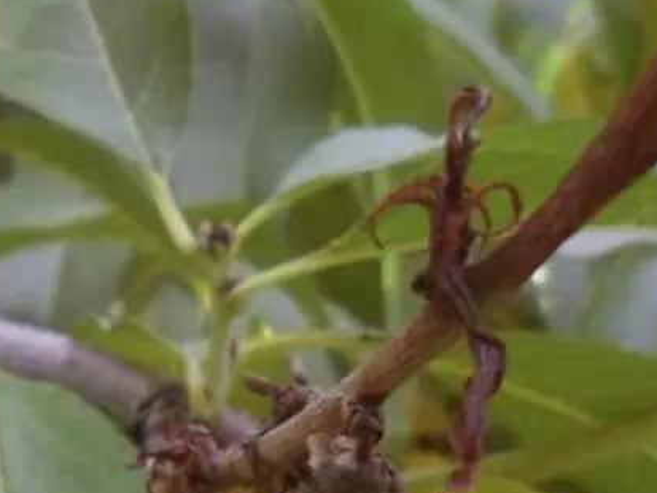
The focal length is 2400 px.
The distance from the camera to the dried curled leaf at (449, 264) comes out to 9.1 in.
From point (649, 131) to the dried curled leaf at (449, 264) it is 1.0 in.
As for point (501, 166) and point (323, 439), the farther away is point (501, 166).
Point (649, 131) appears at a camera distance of 8.6 in.
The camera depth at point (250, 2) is 16.4 in.
